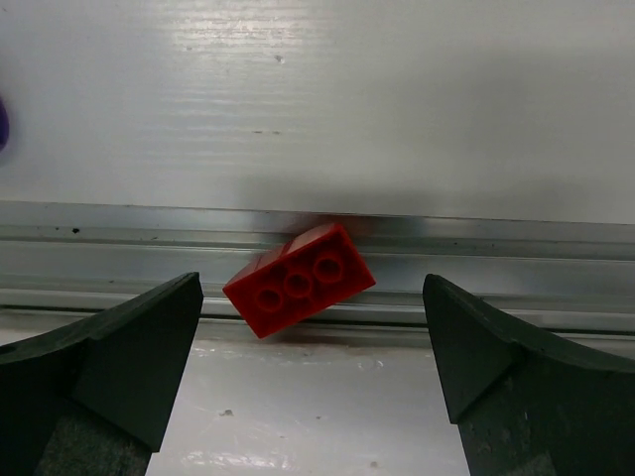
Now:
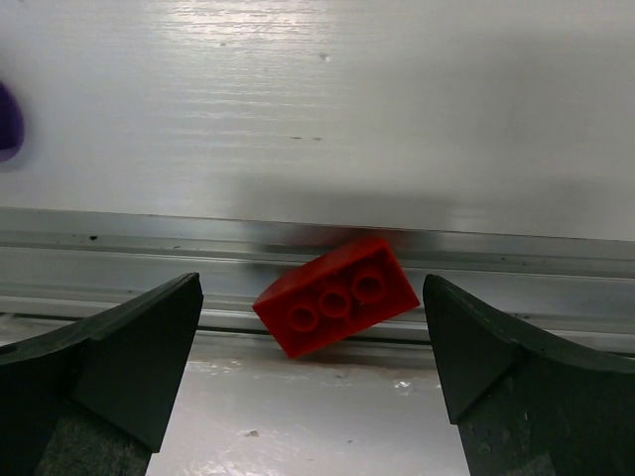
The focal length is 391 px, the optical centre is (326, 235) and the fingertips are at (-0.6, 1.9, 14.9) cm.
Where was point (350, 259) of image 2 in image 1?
[310, 242]
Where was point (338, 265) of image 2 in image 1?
[299, 248]
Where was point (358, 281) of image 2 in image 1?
[319, 263]
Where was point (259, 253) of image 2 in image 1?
[230, 240]
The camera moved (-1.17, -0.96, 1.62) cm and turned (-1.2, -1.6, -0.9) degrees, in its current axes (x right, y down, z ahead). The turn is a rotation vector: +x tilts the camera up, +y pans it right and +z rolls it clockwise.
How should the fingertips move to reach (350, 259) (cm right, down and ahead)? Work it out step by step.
Match in image 1: (310, 242)
Lens distortion: small
Corrected for the turn = (310, 242) rotated by (1.2, 1.6, 0.9) degrees = (321, 234)
Disparity in x = 321 − 350 = -29 px
Pixels from centre = 321 − 326 = -5 px
Depth = (focal length × move right − pixels from centre × move ahead) ÷ disparity = (391 × (-1.17) − (-5) × 1.62) ÷ (-29) = (-457.47 − (-8.1)) ÷ (-29) = -449.37 ÷ (-29) = 15.5 cm
Right of the camera = (x − centre x) × depth ÷ focal length = (350 − 326) × 15.5 ÷ 391 = 1.0 cm
Down from the camera = (y − centre y) × depth ÷ focal length = (259 − 235) × 15.5 ÷ 391 = 1.0 cm
Offset = (right, down, depth) − fingertips = (1.0, 1.0, 15.5) − (-0.6, 1.9, 14.9) = (1.6, -0.9, 0.6) cm
Is that point where the fingertips would close? maybe
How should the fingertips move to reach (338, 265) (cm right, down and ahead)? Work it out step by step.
Match in image 1: (299, 248)
Lens distortion: small
Corrected for the turn = (299, 248) rotated by (1.2, 1.6, 0.9) degrees = (310, 239)
Disparity in x = 310 − 338 = -28 px
Pixels from centre = 310 − 326 = -16 px
Depth = (focal length × move right − pixels from centre × move ahead) ÷ disparity = (391 × (-1.17) − (-16) × 1.62) ÷ (-28) = (-457.47 − (-25.92)) ÷ (-28) = -431.55 ÷ (-28) = 15.4 cm
Right of the camera = (x − centre x) × depth ÷ focal length = (338 − 326) × 15.4 ÷ 391 = 0.5 cm
Down from the camera = (y − centre y) × depth ÷ focal length = (265 − 235) × 15.4 ÷ 391 = 1.2 cm
Offset = (right, down, depth) − fingertips = (0.5, 1.2, 15.4) − (-0.6, 1.9, 14.9) = (1.1, -0.7, 0.5) cm
Is that point where the fingertips would close? maybe
